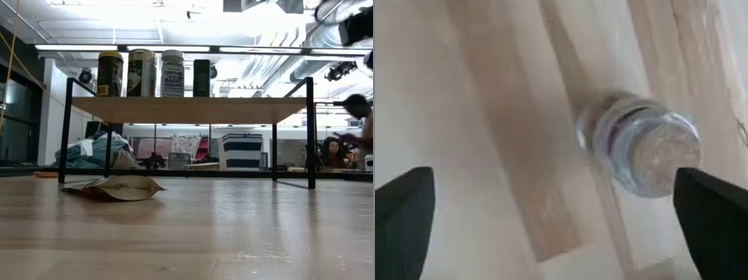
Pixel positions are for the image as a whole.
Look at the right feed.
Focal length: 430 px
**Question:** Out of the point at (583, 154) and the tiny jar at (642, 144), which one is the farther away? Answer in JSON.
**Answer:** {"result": "point at (583, 154)"}

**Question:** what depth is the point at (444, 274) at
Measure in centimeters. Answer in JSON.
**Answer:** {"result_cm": 23.2}

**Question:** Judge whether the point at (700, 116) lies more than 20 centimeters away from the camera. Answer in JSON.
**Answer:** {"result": true}

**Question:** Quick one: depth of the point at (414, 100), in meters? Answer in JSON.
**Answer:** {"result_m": 0.204}

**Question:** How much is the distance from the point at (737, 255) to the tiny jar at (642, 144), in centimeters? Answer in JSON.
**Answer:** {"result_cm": 10.7}

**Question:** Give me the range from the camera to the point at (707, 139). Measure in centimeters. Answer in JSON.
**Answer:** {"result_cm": 25.3}

